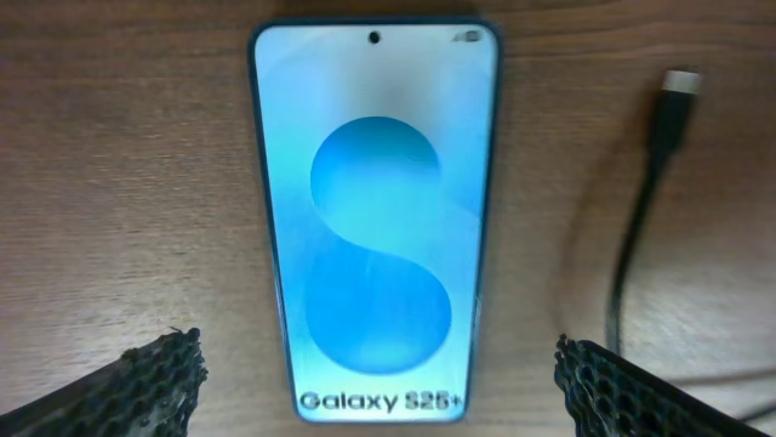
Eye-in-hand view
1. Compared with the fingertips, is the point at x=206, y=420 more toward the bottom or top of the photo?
Bottom
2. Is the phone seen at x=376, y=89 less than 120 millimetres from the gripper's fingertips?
Yes
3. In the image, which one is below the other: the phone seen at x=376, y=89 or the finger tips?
The finger tips
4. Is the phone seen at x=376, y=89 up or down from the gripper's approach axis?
Up
